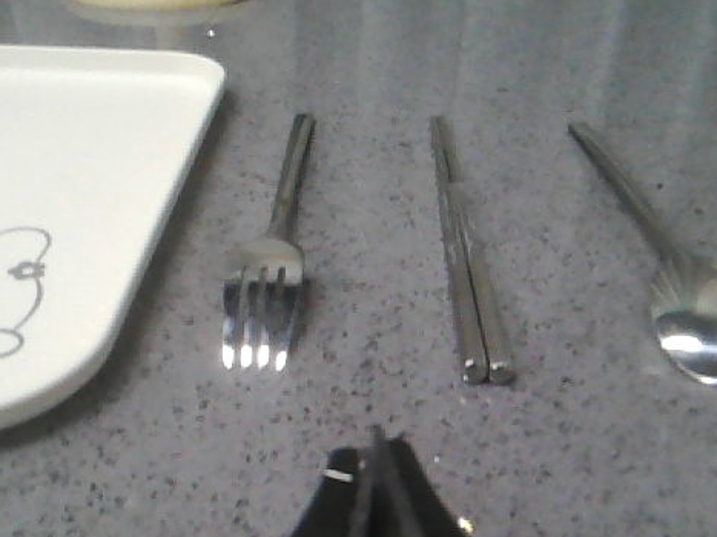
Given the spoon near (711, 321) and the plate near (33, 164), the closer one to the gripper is the spoon.
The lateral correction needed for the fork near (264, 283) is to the left.
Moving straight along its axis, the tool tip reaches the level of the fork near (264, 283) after 11.9cm.
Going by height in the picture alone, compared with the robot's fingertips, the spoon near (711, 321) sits higher.
